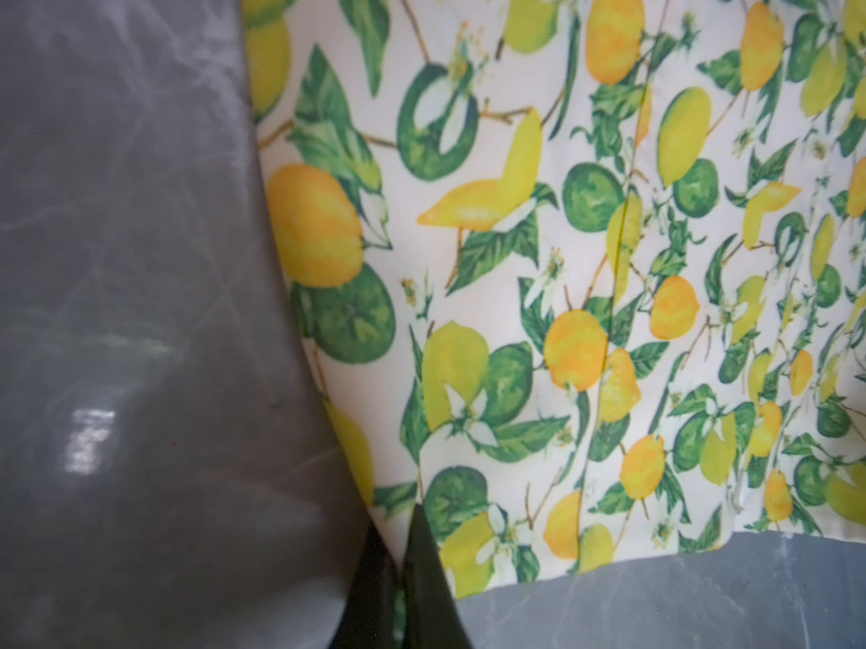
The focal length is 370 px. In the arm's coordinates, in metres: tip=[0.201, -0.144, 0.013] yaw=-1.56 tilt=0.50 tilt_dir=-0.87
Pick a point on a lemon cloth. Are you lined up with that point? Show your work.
Lemon cloth: pixel (599, 203)
Going straight down, the gripper lands at: (391, 517)
Offset right in the picture ≈ 0.062 m
Offset up in the picture ≈ 0.078 m
Picture right, in the arm's axes = (cos(yaw), sin(yaw)) = (cos(-1.56), sin(-1.56)) = (0.011, -1.000)
Picture up, in the arm's axes = (-sin(yaw), cos(yaw)) = (1.000, 0.011)
Move = offset right * picture right + offset up * picture up = 0.062 * (0.011, -1.000) + 0.078 * (1.000, 0.011) = (0.079, -0.061) m
Target = tip + move = (0.201, -0.144) + (0.079, -0.061) = (0.280, -0.205) m
Length of the move = sqrt(0.079^2 + (-0.061)^2) = 0.100 m
Lined up (within 0.02 m)? 0.100 >= 0.02, so no
